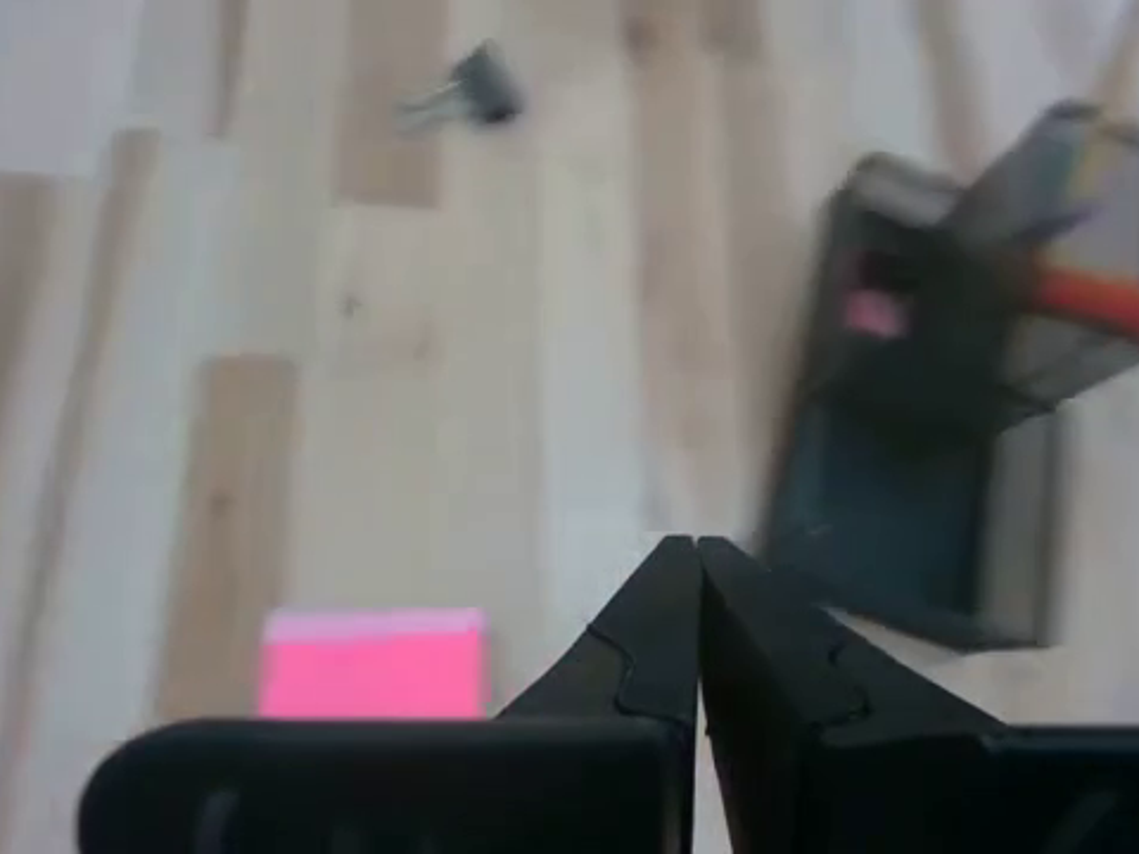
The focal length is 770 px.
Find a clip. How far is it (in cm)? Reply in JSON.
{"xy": [463, 88], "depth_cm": 36.6}
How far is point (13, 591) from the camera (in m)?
0.263
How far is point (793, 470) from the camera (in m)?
0.342
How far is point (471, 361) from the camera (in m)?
0.326
